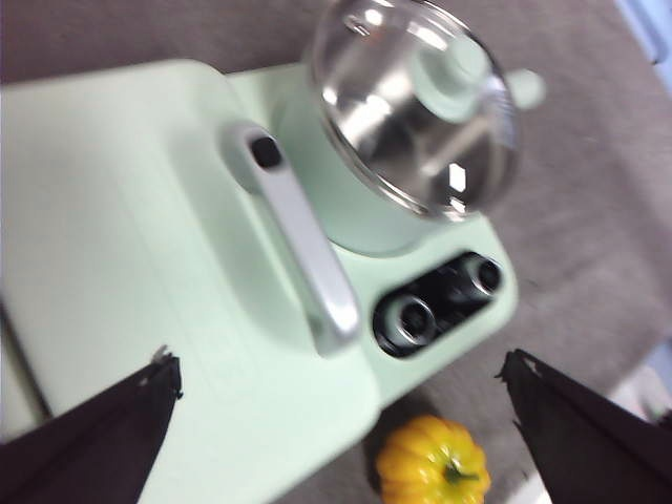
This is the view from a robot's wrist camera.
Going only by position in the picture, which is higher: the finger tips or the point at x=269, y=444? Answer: the finger tips
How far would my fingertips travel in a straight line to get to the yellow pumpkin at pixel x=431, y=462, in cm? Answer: 25.6 centimeters
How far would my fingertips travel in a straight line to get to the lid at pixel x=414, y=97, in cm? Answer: 21.0 centimeters
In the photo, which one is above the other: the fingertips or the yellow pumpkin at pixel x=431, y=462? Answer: the fingertips
